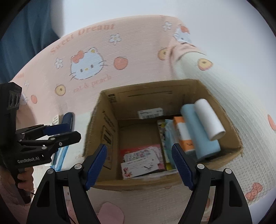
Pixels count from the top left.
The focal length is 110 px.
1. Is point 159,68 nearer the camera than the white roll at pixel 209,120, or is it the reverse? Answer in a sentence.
The white roll at pixel 209,120 is closer to the camera.
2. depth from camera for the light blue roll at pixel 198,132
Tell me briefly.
Looks like 21 cm.
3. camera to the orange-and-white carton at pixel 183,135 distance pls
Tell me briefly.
Estimated at 24 cm.
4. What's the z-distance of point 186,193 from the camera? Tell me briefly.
23 cm, roughly.
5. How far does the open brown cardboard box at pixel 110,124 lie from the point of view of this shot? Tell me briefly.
Close to 30 cm.
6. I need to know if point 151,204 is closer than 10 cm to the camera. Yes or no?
No.
